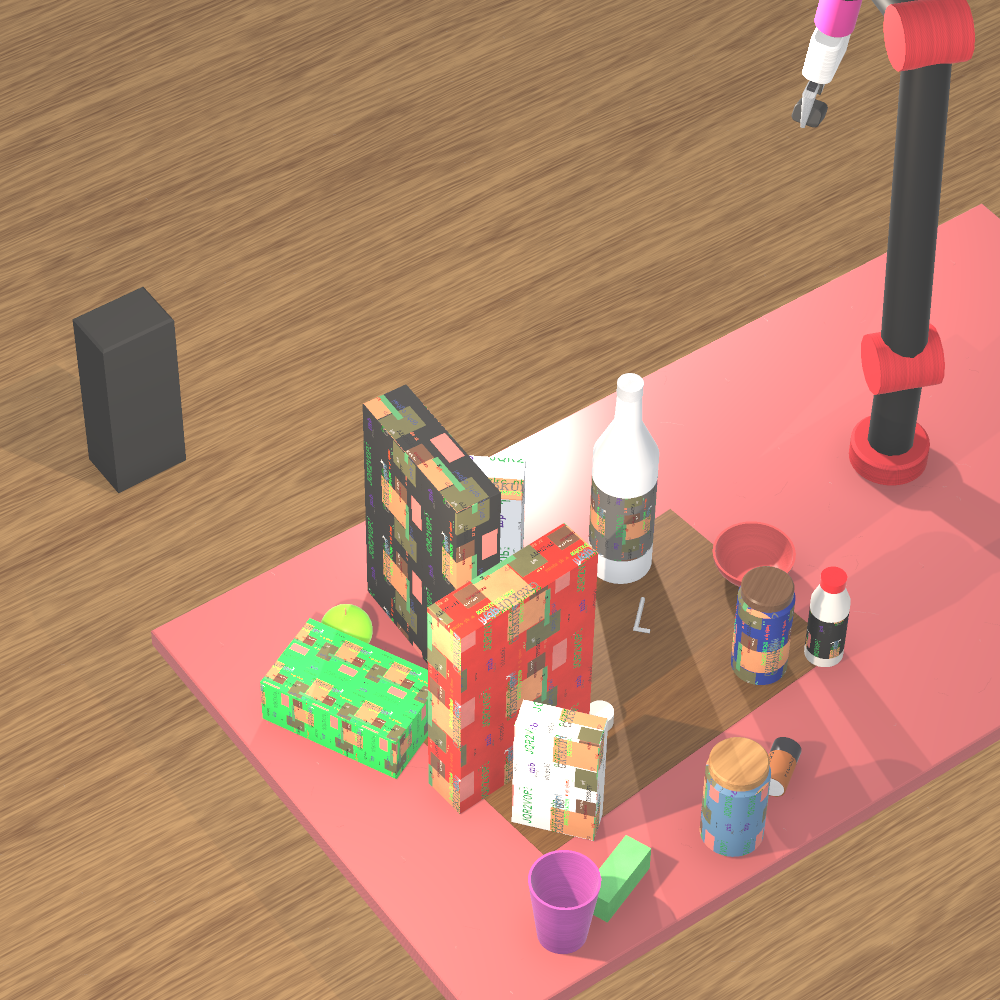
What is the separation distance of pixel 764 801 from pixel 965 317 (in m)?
0.894

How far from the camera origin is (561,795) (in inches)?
138.72

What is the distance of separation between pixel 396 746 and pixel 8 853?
1.226 metres

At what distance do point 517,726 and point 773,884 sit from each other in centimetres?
124.9

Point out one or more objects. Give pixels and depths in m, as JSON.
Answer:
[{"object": "bowl", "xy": [752, 550], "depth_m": 3.851}, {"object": "bottle", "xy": [624, 489], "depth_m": 3.697}]

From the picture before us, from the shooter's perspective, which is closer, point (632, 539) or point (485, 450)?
point (632, 539)

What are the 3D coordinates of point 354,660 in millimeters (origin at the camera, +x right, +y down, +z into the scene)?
(-164, 181, 3649)

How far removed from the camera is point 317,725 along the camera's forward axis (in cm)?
362.9

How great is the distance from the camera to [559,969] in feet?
11.339

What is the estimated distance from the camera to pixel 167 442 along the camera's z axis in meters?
5.084

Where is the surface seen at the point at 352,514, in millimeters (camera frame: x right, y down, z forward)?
(-231, 23, 5072)

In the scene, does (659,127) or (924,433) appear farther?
(659,127)

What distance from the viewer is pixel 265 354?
5306 millimetres

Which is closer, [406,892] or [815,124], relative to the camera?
[406,892]

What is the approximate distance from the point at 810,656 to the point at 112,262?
2.069 meters

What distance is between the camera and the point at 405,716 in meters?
3.596

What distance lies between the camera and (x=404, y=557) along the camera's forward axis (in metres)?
3.655

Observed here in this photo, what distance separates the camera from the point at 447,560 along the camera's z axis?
11.629 ft
